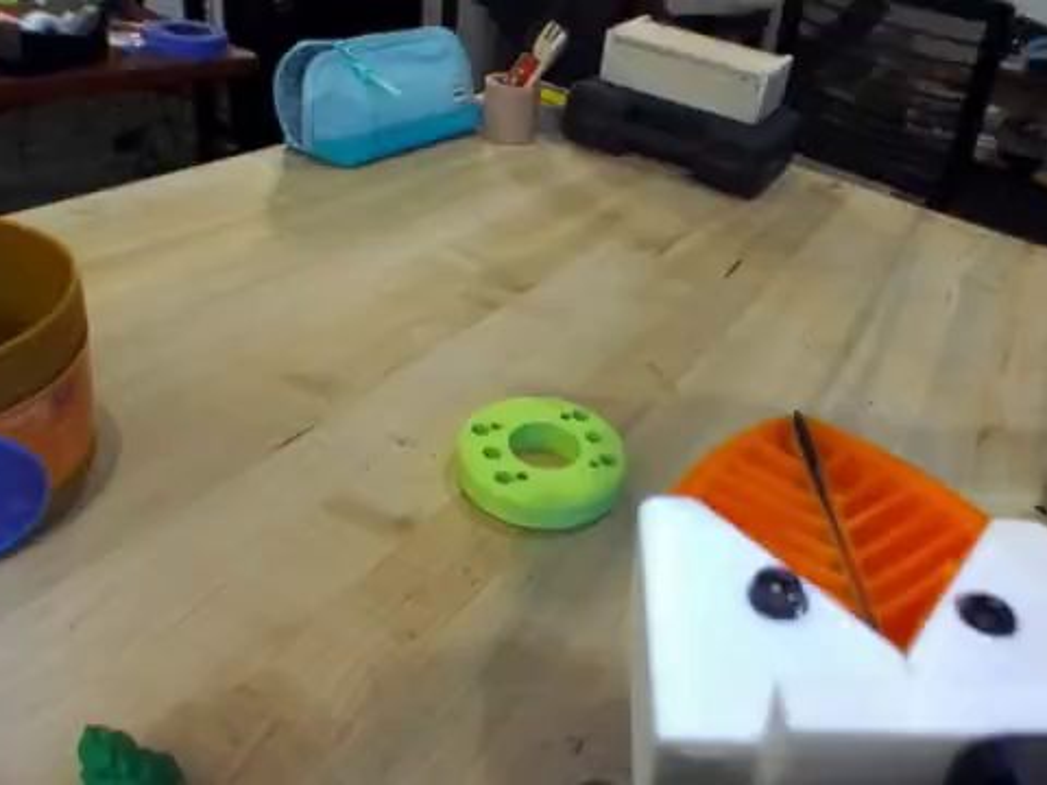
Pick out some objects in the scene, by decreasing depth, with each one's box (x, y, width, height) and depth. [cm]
blue tape roll: [142, 20, 87, 39]; 125.1 cm
white cardboard box: [600, 17, 192, 107]; 85.8 cm
black plastic case: [563, 78, 238, 120]; 83.0 cm
light blue pencil case: [273, 26, 207, 140]; 72.2 cm
lime green ring: [456, 397, 170, 133]; 39.7 cm

